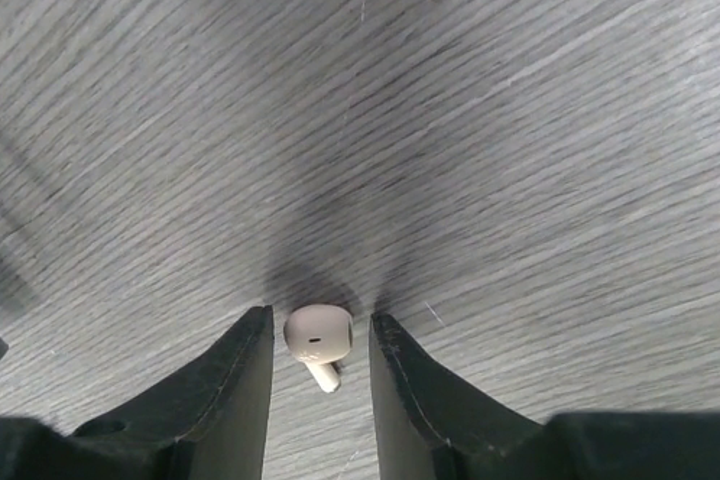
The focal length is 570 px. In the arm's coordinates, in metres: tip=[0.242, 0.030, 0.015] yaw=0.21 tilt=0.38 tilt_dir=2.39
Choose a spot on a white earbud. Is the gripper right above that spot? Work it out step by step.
White earbud: at (318, 330)
Going straight down, the gripper lands at: (318, 325)
Error right in the image: about 0.001 m
Error up in the image: about 0.001 m
Image right, in the arm's axes = (cos(yaw), sin(yaw)) = (cos(0.21), sin(0.21)) = (0.978, 0.208)
Image up, in the arm's axes = (-sin(yaw), cos(yaw)) = (-0.208, 0.978)
Move = error right * image right + error up * image up = 0.001 * (0.978, 0.208) + 0.001 * (-0.208, 0.978) = (0.001, 0.001) m
New position = tip + move = (0.242, 0.030) + (0.001, 0.001) = (0.243, 0.031) m
Length of the move = sqrt(0.001^2 + 0.001^2) = 0.001 m
Lined up (within 0.02 m)? 0.001 < 0.02, so yes
